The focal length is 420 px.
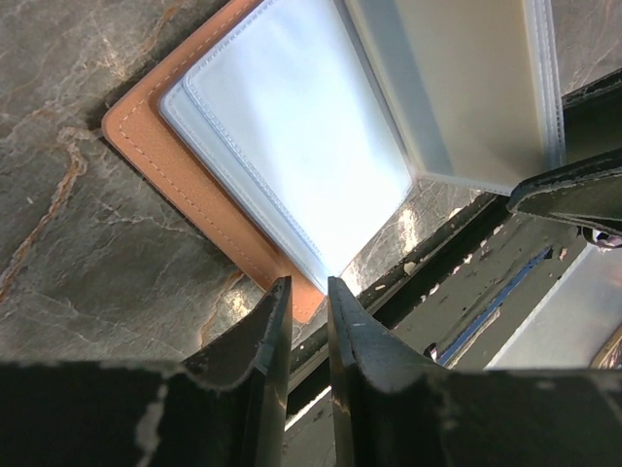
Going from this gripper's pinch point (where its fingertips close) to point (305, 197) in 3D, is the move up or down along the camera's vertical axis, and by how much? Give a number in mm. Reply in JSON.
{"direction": "up", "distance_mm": 31}

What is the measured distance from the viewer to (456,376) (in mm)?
33

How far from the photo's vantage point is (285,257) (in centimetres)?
14.8

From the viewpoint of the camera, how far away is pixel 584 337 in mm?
494

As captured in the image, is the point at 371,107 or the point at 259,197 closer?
the point at 259,197

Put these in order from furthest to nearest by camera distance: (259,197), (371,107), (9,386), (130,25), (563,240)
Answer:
(563,240), (371,107), (259,197), (130,25), (9,386)

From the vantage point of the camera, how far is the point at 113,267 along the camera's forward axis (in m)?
0.119

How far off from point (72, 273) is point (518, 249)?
27.8 cm

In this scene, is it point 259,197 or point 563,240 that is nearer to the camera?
point 259,197

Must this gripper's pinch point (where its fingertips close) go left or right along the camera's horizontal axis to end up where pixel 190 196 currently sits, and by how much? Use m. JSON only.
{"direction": "left", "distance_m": 0.034}

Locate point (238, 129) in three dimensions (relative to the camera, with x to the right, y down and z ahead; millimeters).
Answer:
(-21, -29, 120)

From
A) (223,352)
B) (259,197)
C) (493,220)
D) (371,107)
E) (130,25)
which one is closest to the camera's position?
(223,352)

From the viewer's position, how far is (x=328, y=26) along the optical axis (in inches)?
5.12

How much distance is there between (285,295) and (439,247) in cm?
14.9

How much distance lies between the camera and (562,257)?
338 mm

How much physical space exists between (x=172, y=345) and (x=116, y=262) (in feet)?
0.120

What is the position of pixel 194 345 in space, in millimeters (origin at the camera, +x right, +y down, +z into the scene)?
(-40, 39, 145)

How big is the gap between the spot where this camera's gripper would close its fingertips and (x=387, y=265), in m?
0.065

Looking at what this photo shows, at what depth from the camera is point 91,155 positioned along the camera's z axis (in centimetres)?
10.7

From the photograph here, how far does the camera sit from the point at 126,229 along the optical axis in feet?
0.387

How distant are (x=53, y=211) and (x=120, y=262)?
0.022 meters

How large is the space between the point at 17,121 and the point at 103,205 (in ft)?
0.090

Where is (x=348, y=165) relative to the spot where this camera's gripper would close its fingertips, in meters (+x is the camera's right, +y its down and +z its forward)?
(0.014, -0.043, 0.003)

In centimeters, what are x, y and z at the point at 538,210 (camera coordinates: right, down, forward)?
(7.2, -0.7, 13.2)

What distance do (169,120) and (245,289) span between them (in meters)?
0.067

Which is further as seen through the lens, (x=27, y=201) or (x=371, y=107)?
(x=371, y=107)

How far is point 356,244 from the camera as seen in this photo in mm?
167
